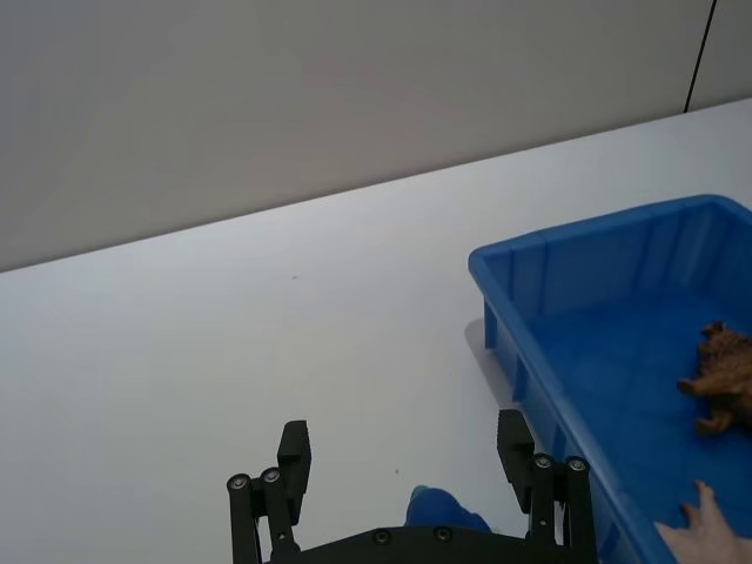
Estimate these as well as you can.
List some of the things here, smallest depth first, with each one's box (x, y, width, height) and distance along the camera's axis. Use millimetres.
1. brown animal toy: [678, 321, 74, 114]; 239 mm
2. blue plastic bin: [469, 196, 283, 367]; 314 mm

